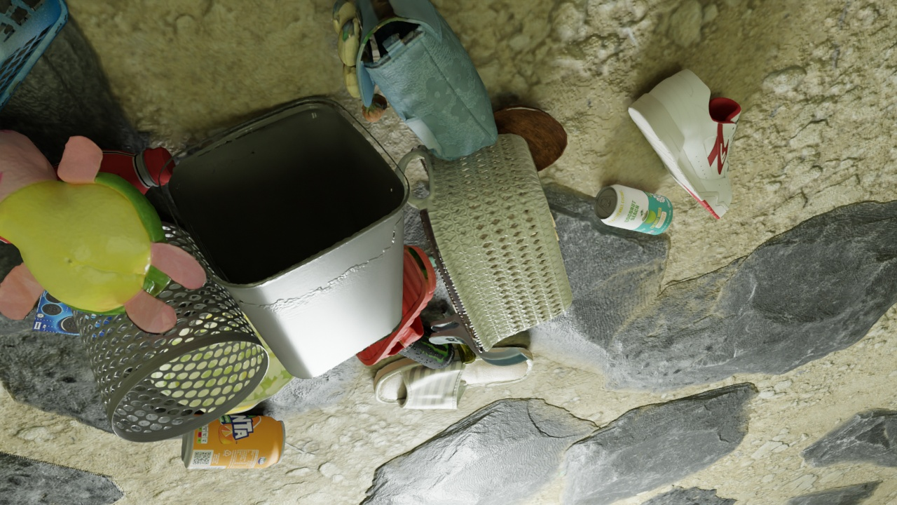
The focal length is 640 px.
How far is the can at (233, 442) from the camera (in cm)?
98.8
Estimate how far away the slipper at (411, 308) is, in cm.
83.2
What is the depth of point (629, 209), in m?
0.840
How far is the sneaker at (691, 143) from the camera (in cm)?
80.2
